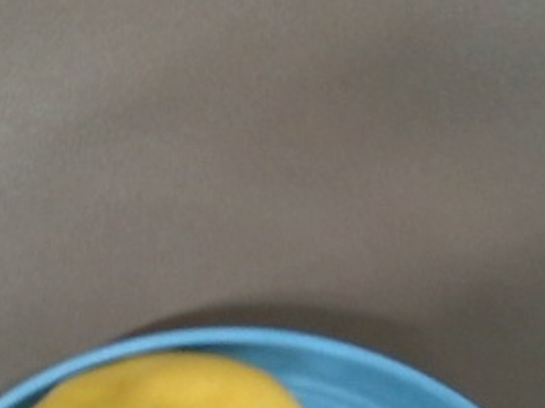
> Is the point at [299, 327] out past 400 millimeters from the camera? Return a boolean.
false
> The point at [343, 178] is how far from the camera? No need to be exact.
roughly 209 millimeters
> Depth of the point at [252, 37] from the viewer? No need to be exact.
roughly 206 millimeters
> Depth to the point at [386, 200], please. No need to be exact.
roughly 209 millimeters
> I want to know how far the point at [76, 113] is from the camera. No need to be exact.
roughly 207 millimeters
